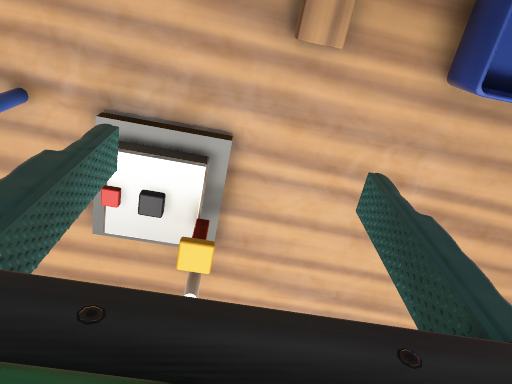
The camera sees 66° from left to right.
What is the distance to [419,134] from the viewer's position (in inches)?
19.03

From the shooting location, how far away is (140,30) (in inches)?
16.92

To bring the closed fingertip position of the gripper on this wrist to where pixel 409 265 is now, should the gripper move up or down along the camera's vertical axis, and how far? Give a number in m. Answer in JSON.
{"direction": "down", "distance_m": 0.039}

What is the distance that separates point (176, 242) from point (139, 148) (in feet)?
0.40

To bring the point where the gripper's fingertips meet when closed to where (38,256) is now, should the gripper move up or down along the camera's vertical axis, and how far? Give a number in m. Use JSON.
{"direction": "down", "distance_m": 0.032}

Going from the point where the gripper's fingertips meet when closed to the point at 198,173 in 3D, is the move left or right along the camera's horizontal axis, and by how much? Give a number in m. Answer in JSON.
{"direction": "left", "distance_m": 0.058}

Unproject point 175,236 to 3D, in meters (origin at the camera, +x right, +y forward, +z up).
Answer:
(-0.097, 0.477, -0.054)

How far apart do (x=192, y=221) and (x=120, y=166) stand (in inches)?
4.04

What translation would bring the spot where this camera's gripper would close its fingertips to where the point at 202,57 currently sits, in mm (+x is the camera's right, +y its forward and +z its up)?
(-53, 235, 139)

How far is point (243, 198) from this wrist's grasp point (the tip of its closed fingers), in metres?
0.31

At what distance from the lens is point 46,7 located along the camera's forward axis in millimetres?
419

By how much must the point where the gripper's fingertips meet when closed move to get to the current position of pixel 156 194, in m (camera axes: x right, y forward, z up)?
(-0.105, 0.235, -0.014)

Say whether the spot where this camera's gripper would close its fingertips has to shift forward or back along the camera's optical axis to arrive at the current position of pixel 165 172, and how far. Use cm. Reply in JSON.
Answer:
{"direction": "forward", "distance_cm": 23.5}

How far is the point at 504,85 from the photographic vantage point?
1.494 feet

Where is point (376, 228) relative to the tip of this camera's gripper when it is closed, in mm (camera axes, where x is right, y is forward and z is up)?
(63, -23, -28)

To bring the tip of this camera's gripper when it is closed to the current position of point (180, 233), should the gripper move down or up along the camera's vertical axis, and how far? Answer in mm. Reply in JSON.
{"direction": "down", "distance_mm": 61}

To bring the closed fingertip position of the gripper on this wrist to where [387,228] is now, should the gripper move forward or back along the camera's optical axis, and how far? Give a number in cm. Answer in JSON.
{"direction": "back", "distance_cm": 3.3}

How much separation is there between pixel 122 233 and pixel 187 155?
12.4cm

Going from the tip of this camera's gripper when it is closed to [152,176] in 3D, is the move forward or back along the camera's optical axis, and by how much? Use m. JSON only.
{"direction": "forward", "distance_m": 0.237}

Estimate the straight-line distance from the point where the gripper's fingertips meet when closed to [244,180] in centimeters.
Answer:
29.7
